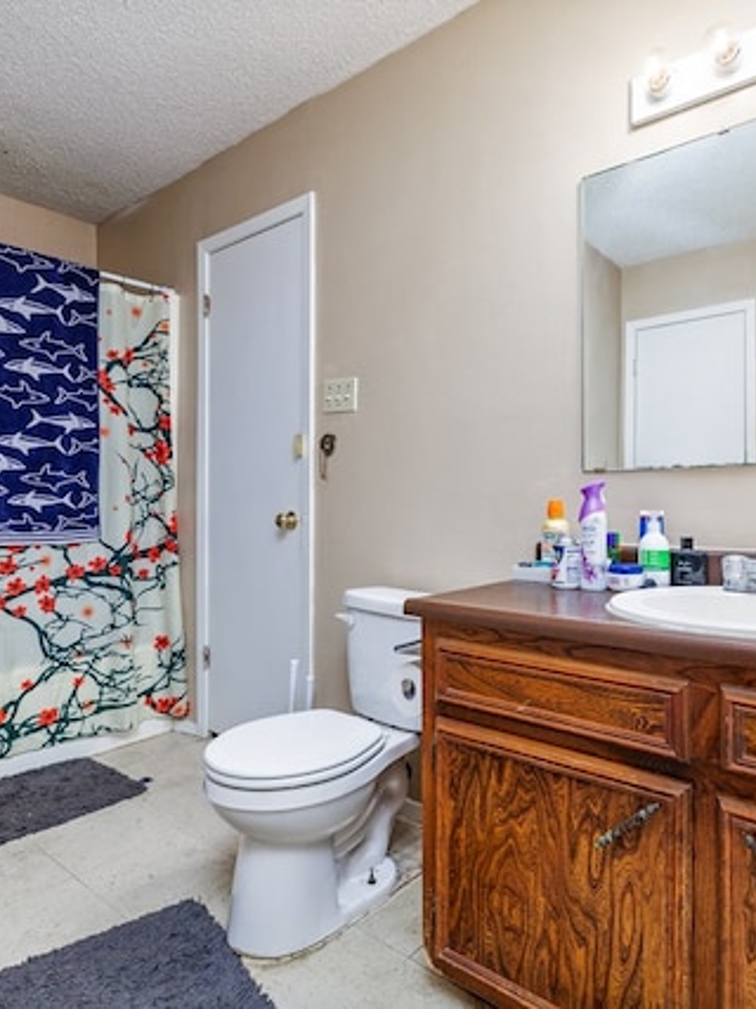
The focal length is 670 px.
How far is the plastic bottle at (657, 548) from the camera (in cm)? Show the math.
Opposite edges: (655, 511), (654, 586)
Physical size ~ 15.7 cm
Size in the image = sqrt((655 - 654)**2 + (586 - 511)**2) = 75 px
Depth = focal length * physical size / size in the image = 670 * 15.7 / 75 = 140.3 cm
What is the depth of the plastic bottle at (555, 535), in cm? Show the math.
Opposite edges: (560, 498), (549, 564)
Physical size ~ 15.2 cm
Size in the image = sqrt((560 - 549)**2 + (564 - 498)**2) = 67 px
Depth = focal length * physical size / size in the image = 670 * 15.2 / 67 = 152.0 cm
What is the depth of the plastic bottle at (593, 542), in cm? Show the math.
Opposite edges: (590, 481), (596, 591)
Physical size ~ 23.3 cm
Size in the image = sqrt((596 - 590)**2 + (591 - 481)**2) = 110 px
Depth = focal length * physical size / size in the image = 670 * 23.3 / 110 = 141.9 cm
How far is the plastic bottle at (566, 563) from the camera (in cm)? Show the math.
Opposite edges: (568, 536), (566, 589)
Physical size ~ 11.4 cm
Size in the image = sqrt((568 - 566)**2 + (589 - 536)**2) = 53 px
Depth = focal length * physical size / size in the image = 670 * 11.4 / 53 = 144.1 cm
